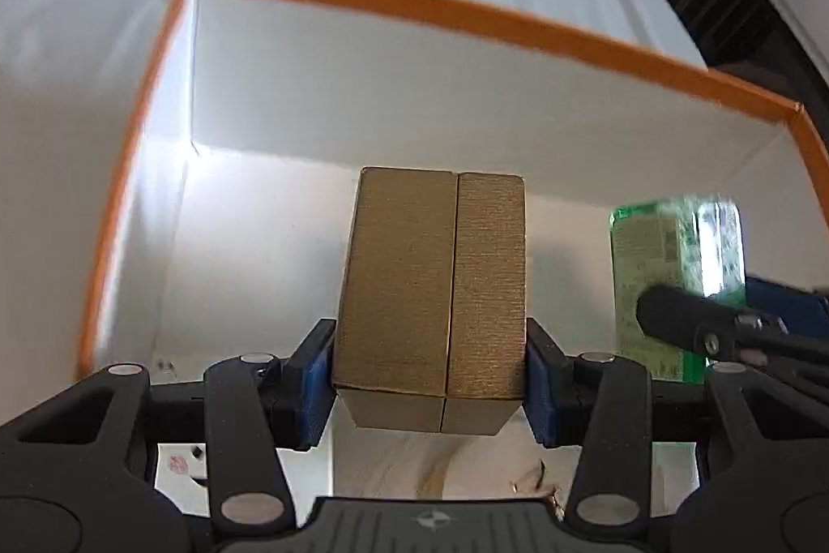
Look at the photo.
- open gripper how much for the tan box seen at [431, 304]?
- 41mm
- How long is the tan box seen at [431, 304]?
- 63mm
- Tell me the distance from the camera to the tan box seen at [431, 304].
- 134mm
